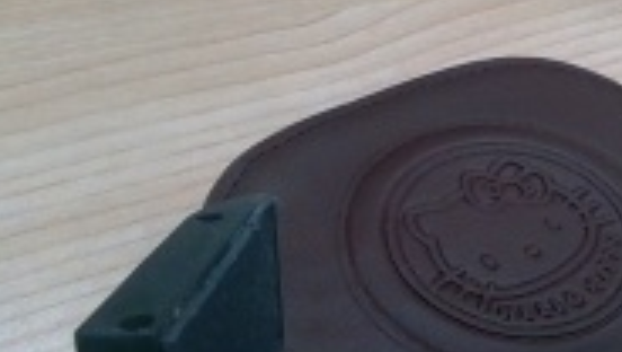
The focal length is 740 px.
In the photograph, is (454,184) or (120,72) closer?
(454,184)

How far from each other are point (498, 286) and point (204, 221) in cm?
5.7

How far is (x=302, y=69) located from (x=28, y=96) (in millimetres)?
68

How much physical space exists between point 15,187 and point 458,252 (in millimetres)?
102

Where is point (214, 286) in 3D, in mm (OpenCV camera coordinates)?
(-9, 11, 78)

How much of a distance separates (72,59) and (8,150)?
3.4 cm

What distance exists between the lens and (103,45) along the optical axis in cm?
21.0

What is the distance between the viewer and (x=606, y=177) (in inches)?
5.65

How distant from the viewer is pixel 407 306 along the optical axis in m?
0.123

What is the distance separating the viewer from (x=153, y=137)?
18.8cm

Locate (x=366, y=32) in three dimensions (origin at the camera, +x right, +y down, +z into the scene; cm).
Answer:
(1.7, -4.2, 21.9)

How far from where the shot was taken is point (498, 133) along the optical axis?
0.153 meters

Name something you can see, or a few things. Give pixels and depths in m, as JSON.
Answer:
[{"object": "brown coin pouch", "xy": [495, 306], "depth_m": 0.122}]

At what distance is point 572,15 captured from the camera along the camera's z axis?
0.229 m

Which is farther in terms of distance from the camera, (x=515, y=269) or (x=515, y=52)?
(x=515, y=52)

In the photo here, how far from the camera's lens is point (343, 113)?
156 mm

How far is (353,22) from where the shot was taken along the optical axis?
222 mm

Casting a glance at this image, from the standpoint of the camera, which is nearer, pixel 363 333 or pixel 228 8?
pixel 363 333
